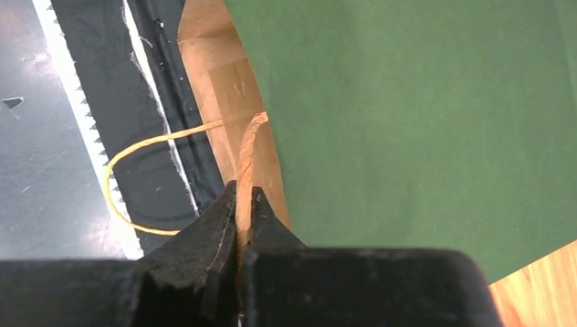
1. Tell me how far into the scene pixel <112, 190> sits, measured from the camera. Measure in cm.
31.5 cm
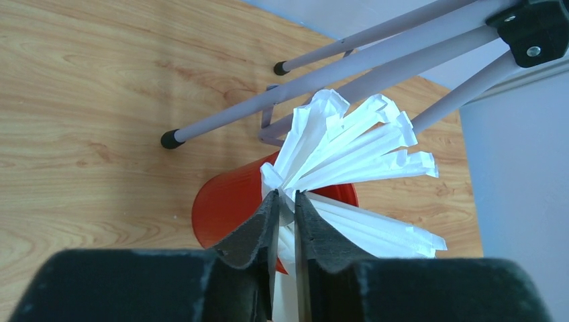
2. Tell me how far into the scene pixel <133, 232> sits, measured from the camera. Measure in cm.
28.9 cm
